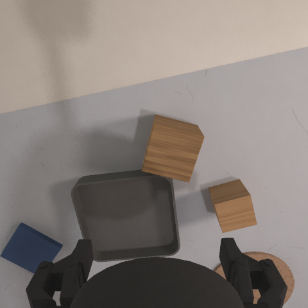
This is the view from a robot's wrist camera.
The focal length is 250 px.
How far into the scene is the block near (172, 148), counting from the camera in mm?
188 millimeters

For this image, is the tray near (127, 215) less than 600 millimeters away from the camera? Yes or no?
Yes

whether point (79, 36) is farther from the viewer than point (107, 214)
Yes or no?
No

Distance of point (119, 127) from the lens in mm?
224 millimeters

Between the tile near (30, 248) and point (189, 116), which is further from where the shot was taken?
The tile near (30, 248)

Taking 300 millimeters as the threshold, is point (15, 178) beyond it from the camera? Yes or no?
No

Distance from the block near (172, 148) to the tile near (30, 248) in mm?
200 millimeters

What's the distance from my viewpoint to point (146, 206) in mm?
248 millimeters

